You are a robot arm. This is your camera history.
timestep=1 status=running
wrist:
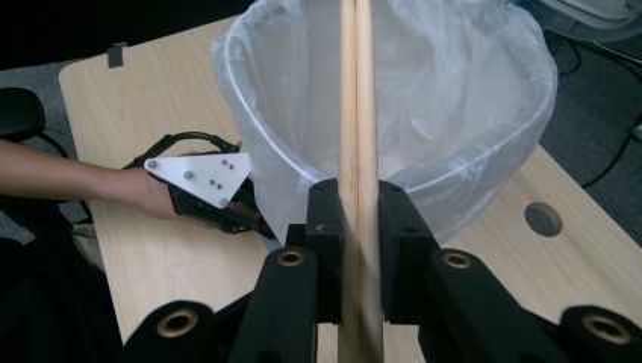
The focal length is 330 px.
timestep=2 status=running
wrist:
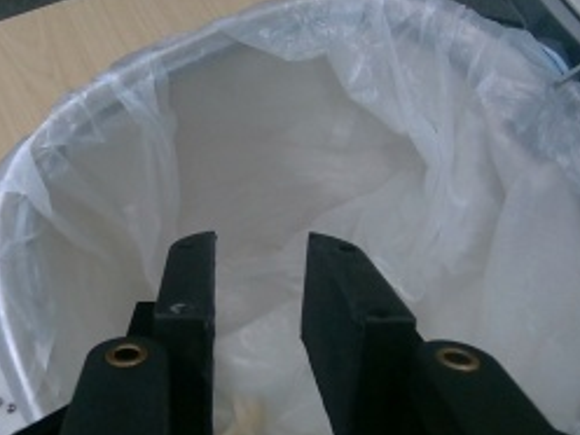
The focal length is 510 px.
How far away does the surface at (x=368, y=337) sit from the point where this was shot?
7.4 cm

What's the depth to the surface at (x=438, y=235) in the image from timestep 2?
25.2 cm

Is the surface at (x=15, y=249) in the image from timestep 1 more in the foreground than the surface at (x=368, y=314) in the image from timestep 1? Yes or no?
no

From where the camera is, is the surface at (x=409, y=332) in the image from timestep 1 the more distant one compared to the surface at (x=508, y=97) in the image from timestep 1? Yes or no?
yes

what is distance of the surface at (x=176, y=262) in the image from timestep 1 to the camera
38.8 cm

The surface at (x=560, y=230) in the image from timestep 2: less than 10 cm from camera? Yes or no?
no

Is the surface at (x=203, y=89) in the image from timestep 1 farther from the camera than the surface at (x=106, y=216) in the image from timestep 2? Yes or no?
yes

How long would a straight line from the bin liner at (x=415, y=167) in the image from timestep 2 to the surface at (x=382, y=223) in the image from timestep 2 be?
4.9 cm

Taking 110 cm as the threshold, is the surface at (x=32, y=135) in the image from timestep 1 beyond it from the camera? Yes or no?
no

